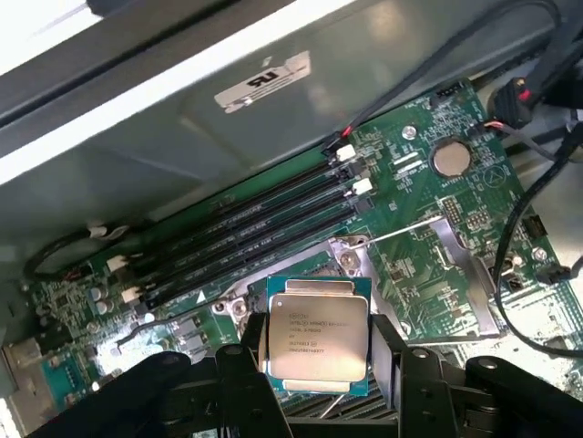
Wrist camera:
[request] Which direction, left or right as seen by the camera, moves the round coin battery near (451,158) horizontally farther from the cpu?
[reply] Right.
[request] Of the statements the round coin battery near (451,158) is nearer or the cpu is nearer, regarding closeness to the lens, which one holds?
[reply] The cpu is nearer.
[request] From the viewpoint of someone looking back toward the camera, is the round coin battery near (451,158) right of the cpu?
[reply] No.
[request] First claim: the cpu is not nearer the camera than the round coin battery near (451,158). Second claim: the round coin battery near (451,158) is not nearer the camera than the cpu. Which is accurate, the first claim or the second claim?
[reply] The second claim.
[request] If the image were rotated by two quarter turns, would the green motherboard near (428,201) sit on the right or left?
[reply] Left.
